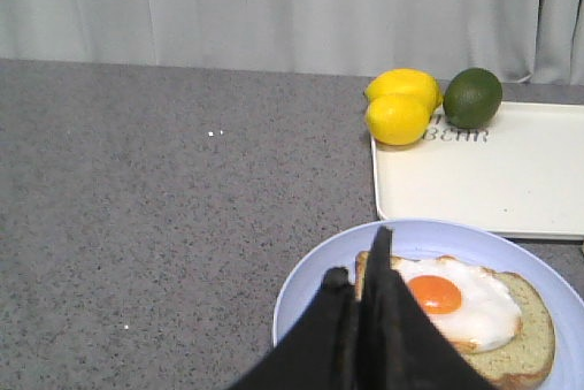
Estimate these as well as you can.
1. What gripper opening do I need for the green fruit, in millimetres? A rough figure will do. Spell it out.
Sixty-seven millimetres
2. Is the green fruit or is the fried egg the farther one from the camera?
The green fruit
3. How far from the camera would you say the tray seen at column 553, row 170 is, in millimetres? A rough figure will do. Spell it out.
Six hundred sixteen millimetres
